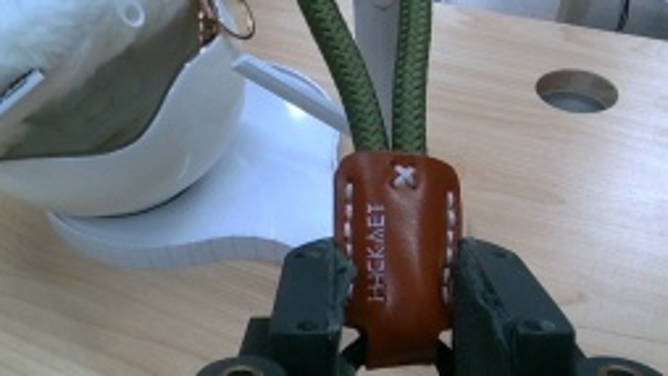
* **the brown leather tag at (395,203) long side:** 3.5 cm
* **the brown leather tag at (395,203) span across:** 1.7 cm
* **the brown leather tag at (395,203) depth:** 9.4 cm
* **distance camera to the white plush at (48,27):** 17.9 cm
